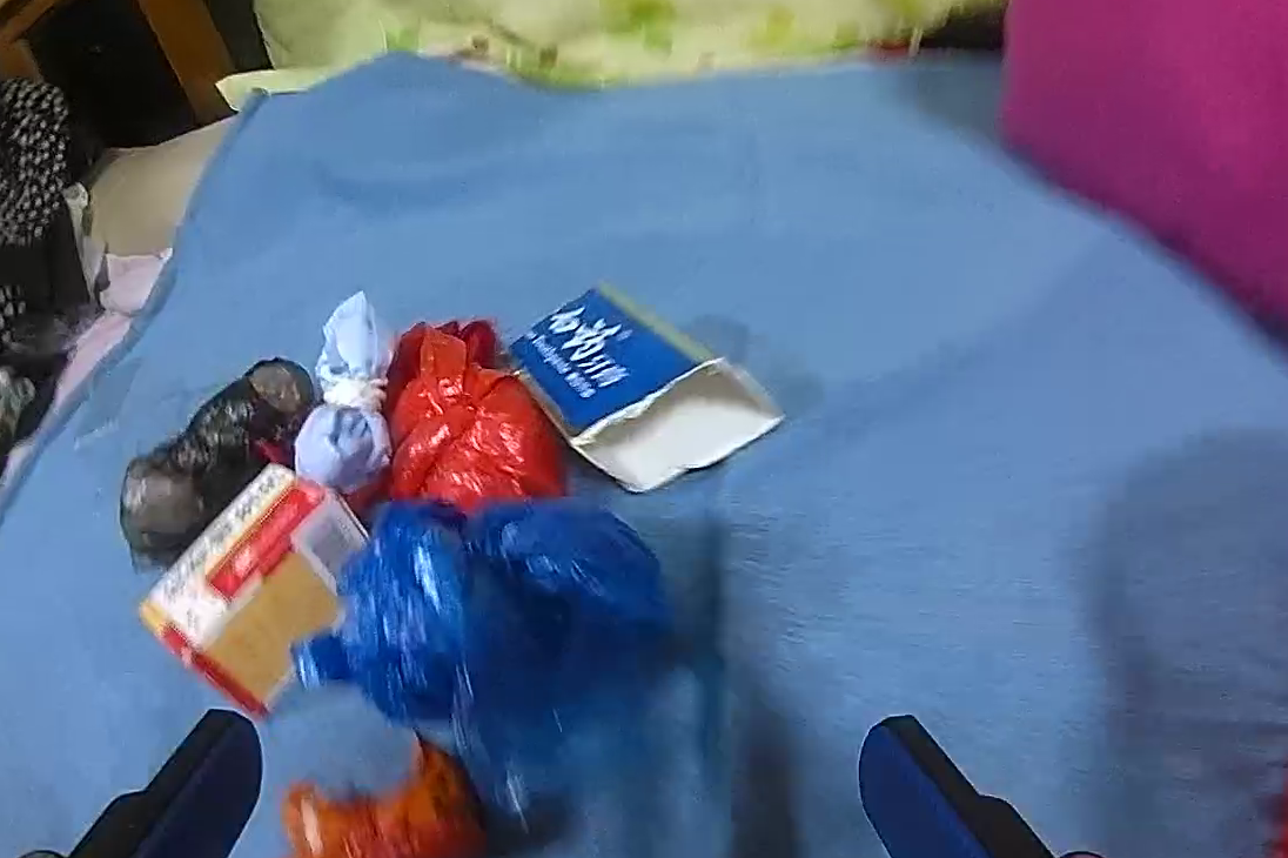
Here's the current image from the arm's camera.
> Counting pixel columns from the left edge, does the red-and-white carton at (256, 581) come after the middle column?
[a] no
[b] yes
a
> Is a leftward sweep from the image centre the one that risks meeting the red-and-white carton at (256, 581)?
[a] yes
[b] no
a
